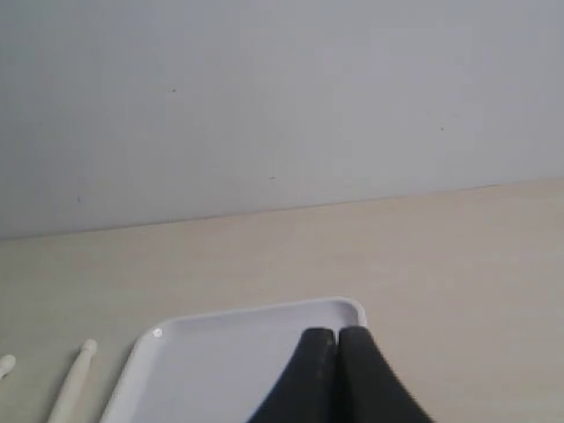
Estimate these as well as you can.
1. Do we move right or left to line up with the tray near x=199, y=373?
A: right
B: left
B
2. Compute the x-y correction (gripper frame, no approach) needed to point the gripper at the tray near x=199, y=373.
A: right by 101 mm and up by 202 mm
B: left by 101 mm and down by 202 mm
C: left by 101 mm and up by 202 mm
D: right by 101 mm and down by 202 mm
B
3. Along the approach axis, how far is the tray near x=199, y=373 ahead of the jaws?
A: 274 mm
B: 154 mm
A
